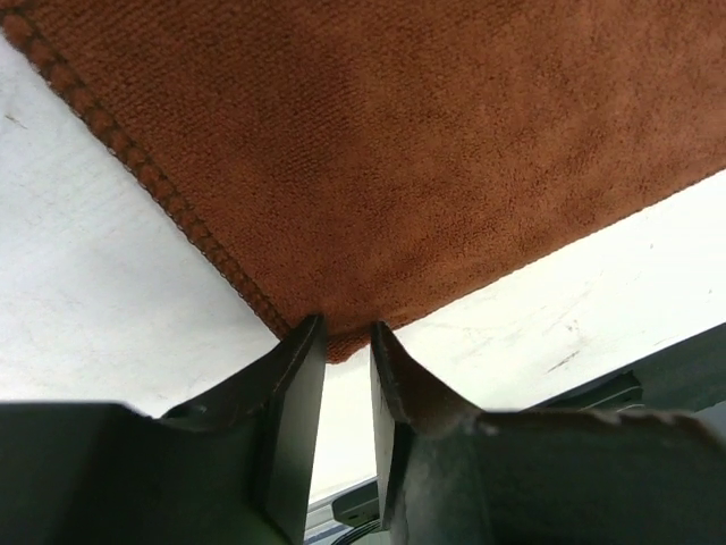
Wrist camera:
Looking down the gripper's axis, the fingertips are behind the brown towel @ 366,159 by 0.9 cm.
